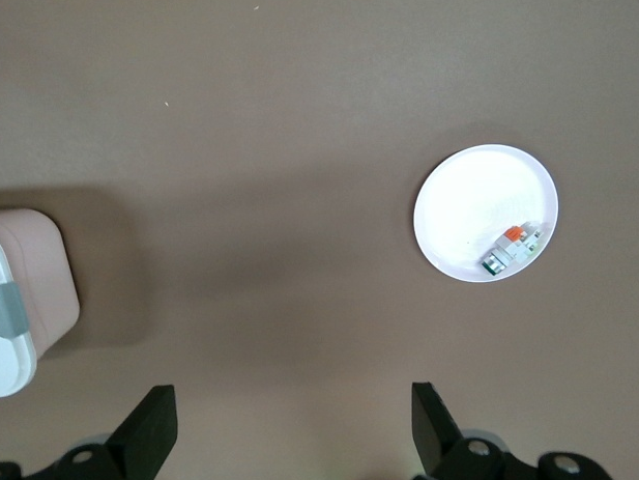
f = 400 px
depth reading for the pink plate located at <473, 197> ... 53.1 cm.
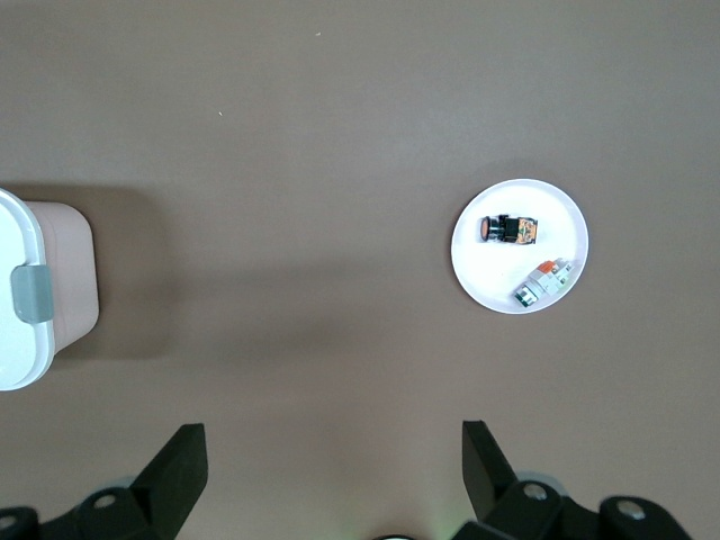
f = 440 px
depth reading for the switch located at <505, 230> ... 57.7 cm.
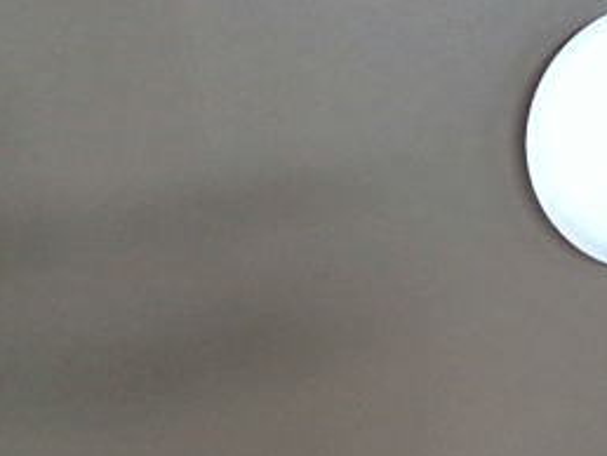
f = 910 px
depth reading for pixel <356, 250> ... 63.9 cm.
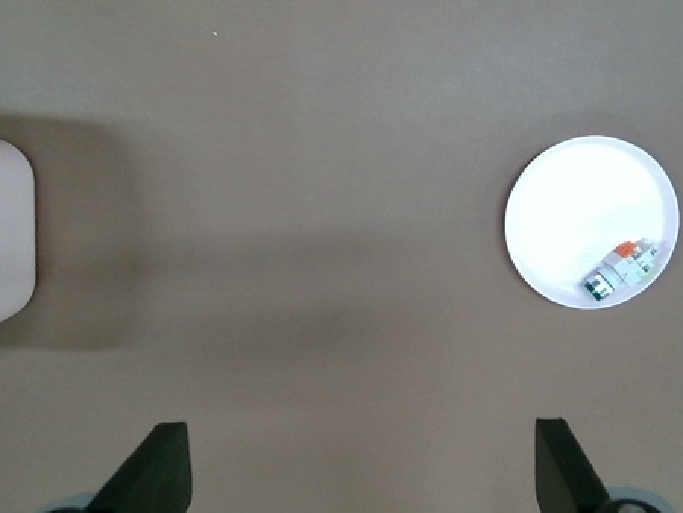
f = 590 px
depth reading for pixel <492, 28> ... 58.8 cm.
